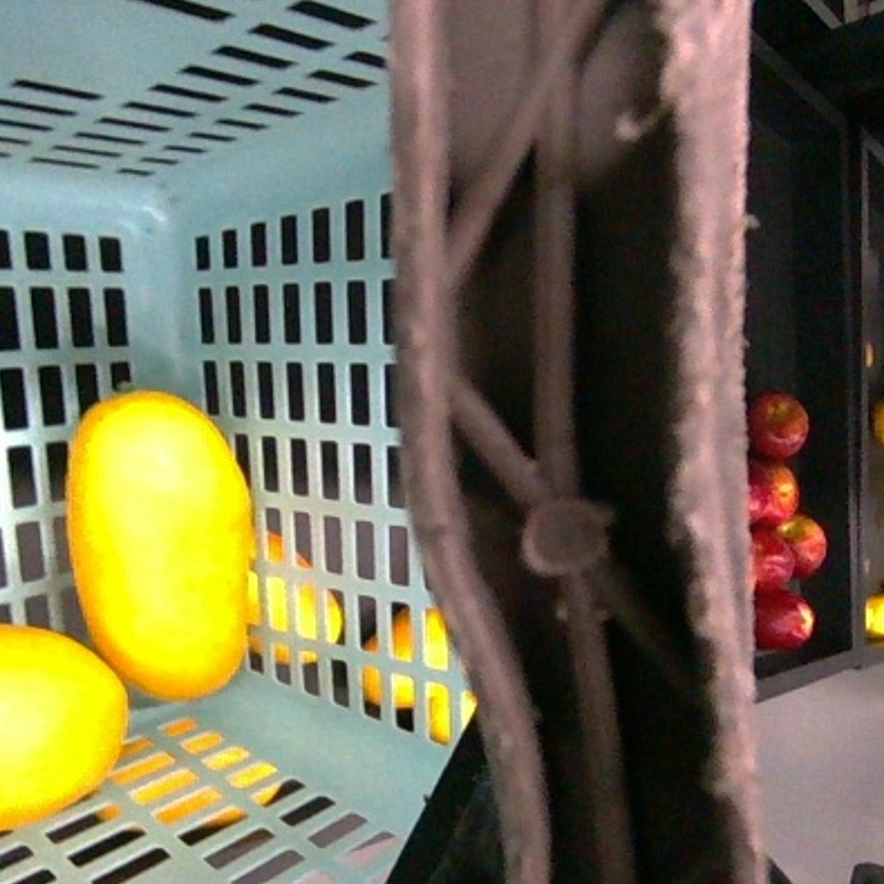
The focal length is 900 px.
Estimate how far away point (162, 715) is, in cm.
33.5
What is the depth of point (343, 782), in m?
0.30
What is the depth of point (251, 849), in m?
0.27
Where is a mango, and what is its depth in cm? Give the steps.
Pixel: (160, 540)
Edge pixels: (161, 392), (161, 697)
Size in pixels = 697 - 392 = 305 px
Physical size ~ 10.1 cm
Distance from the camera = focal length * physical size / size in pixels = 900 * 10.1 / 305 = 29.8 cm
